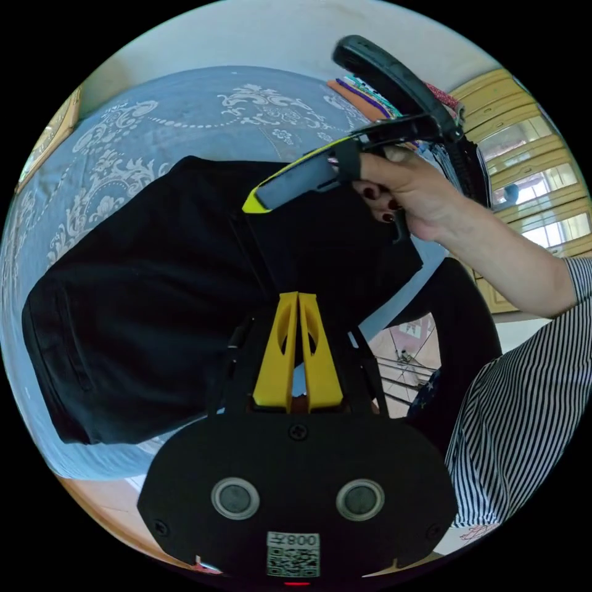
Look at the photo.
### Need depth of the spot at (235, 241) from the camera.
The depth of the spot at (235, 241) is 32.6 cm.

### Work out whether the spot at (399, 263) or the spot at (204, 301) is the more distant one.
Between the spot at (399, 263) and the spot at (204, 301), the object deeper in the scene is the spot at (399, 263).

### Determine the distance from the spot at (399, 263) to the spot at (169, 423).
The vector from the spot at (399, 263) to the spot at (169, 423) has a length of 74.9 cm.

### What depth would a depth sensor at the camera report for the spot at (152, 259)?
In camera coordinates, the spot at (152, 259) has a depth of 25.4 cm.

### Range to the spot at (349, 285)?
From where the picture was taken, the spot at (349, 285) is about 42.9 cm away.

